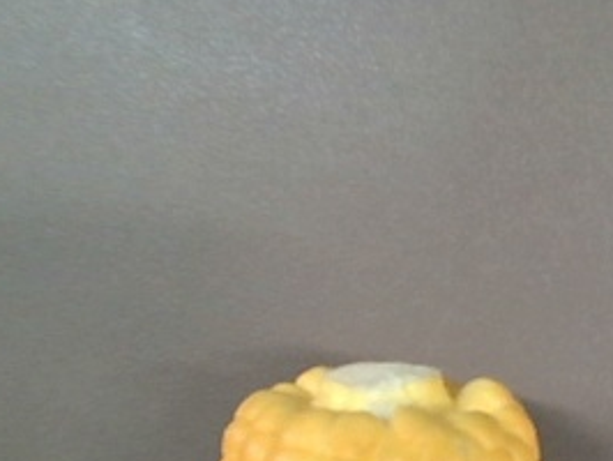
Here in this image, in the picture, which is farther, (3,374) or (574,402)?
(3,374)

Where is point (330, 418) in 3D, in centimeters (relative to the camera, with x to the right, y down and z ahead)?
(0.3, 2.7, 12.5)

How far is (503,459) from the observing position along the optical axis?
12.3cm

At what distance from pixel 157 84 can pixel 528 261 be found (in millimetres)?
73

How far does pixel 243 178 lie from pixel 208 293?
0.071ft

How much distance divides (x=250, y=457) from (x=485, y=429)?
3.4cm

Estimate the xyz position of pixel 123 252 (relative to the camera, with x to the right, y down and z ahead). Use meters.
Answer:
(-0.033, 0.005, 0.171)

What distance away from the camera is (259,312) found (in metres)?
0.17

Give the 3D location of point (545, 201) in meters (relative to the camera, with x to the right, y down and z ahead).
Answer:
(0.042, -0.005, 0.155)

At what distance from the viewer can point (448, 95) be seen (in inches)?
6.25

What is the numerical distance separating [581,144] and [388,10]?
41 mm

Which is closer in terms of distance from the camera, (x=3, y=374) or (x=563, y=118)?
(x=563, y=118)

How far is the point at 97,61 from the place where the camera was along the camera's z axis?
172mm

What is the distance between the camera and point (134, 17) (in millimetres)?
171

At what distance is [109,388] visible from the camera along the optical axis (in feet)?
0.56

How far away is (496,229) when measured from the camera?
15.7cm

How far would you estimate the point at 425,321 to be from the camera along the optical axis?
15.9 centimetres

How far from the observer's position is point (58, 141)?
0.17 meters

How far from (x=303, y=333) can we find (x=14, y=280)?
2.15 inches

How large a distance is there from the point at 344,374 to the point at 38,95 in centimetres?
8.0
